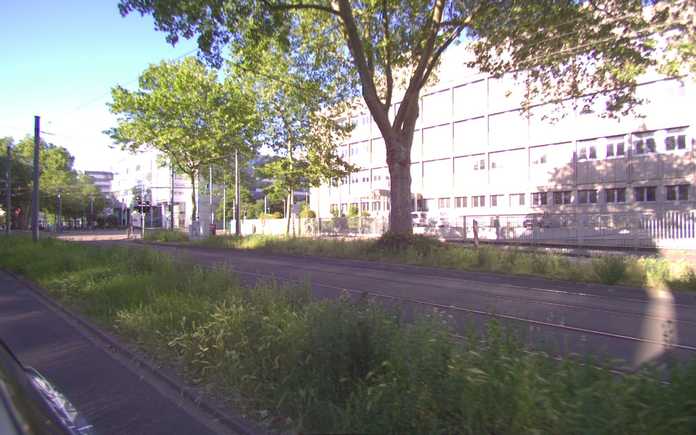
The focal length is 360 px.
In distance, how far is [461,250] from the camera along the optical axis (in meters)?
11.7

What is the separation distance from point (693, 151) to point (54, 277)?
46.1 meters

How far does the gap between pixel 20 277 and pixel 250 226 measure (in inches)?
1602

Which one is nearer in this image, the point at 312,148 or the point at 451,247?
the point at 451,247

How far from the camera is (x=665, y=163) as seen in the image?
112 feet

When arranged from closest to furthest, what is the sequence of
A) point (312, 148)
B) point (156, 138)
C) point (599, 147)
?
point (312, 148)
point (156, 138)
point (599, 147)

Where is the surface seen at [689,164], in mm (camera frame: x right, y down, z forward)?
(31611, -4567, 32961)

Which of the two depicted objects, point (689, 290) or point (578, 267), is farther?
point (578, 267)

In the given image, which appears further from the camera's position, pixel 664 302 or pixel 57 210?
pixel 57 210

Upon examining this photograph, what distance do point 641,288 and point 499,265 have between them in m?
3.15

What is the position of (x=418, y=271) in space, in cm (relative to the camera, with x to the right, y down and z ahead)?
(234, 167, 1123)

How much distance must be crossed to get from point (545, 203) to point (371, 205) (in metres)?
24.4

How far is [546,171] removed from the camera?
134 feet

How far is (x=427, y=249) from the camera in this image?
12.6 m

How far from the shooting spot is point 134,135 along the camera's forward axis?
29384mm

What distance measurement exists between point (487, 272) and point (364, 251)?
5.10 m

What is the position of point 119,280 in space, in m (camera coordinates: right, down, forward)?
(-4.43, 1.24, 7.17)

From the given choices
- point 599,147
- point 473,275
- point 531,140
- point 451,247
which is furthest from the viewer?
point 531,140

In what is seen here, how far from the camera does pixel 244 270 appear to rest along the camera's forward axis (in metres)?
12.1

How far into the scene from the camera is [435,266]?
11.3 metres

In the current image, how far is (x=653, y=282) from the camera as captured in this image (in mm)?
7919

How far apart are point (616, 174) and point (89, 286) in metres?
44.4

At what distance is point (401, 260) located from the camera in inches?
482
